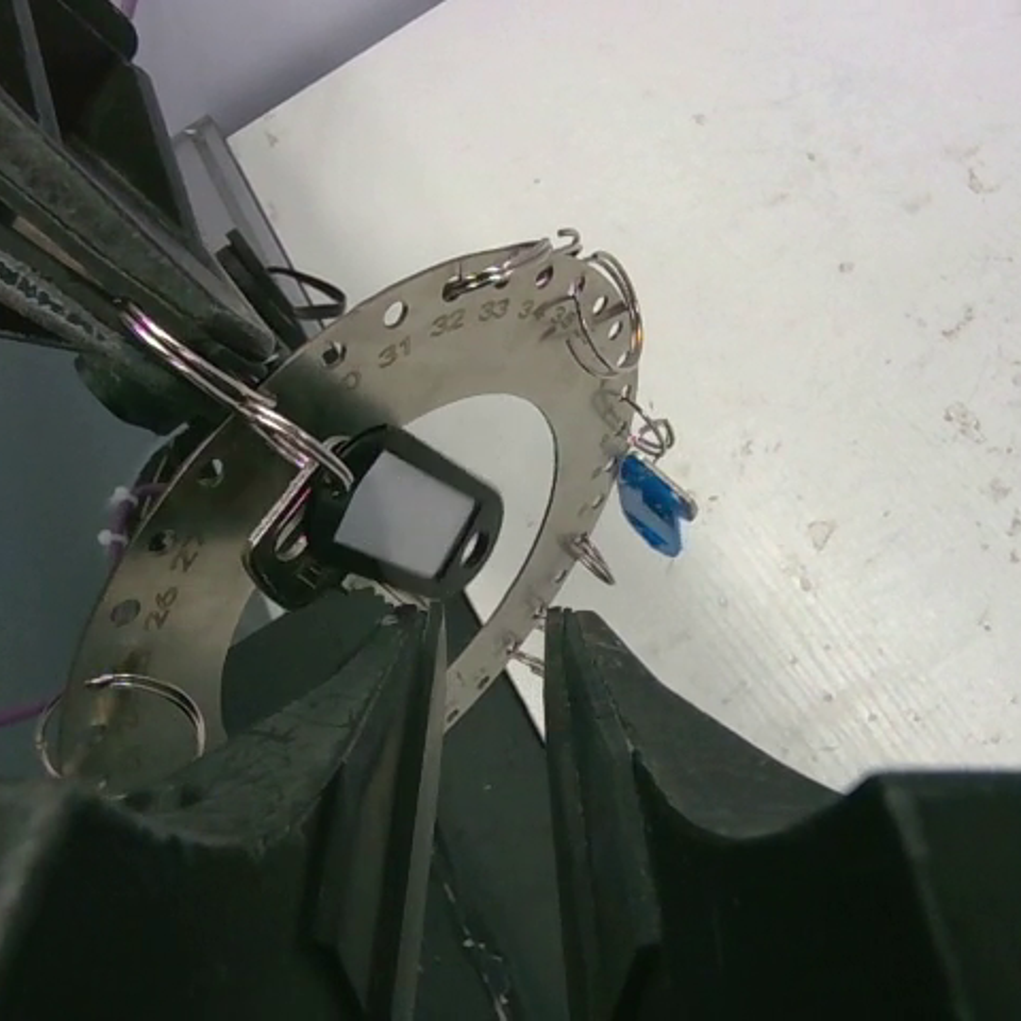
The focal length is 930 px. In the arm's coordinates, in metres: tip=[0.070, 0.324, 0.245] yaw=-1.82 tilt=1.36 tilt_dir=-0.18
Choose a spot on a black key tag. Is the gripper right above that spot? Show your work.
Black key tag: at (407, 530)
Going straight down, the gripper lands at: (695, 833)
Error right in the picture ≈ -0.006 m
Error up in the picture ≈ 0.007 m
Picture right, in the arm's axes = (cos(yaw), sin(yaw)) = (cos(-1.82), sin(-1.82)) = (-0.247, -0.969)
Picture up, in the arm's axes = (-sin(yaw), cos(yaw)) = (0.969, -0.247)
Move = error right × picture right + error up × picture up = -0.006 × (-0.247, -0.969) + 0.007 × (0.969, -0.247) = (0.008, 0.004) m
Goal = tip + move = (0.070, 0.324) + (0.008, 0.004) = (0.078, 0.328) m
Distance to move = √(0.008² + 0.004²) = 0.009 m
Lined up (within 0.02 m)? 0.009 < 0.02, so yes
